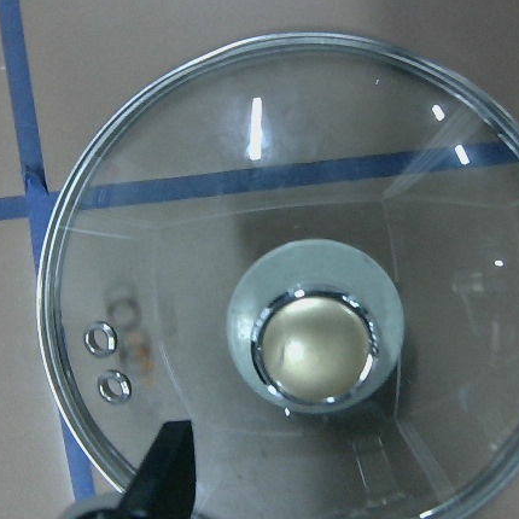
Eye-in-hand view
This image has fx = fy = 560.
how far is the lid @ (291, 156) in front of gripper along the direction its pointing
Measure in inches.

Roughly 4.2 inches.

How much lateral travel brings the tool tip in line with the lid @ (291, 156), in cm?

Left: 2.4 centimetres.

